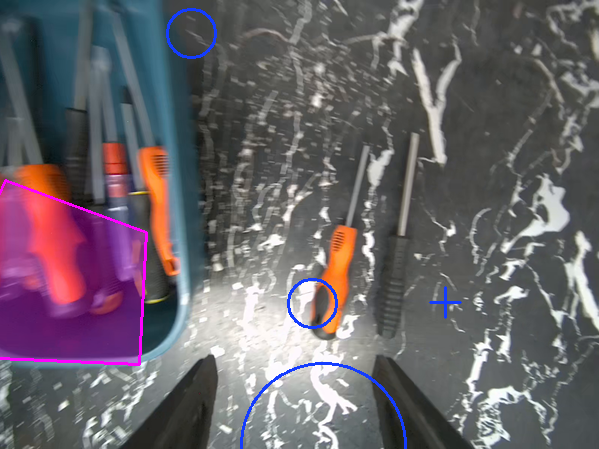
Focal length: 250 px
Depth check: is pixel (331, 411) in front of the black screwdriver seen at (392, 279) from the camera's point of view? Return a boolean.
False
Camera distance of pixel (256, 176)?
210 mm.
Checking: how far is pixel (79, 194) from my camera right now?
197 mm.
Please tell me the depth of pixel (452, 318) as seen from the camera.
200 mm.
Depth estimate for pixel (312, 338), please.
216 mm.
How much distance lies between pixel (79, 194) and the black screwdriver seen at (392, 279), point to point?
250 mm.
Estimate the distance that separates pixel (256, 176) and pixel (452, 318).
191 mm.
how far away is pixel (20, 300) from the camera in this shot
185 mm.
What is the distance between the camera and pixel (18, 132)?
179 mm.
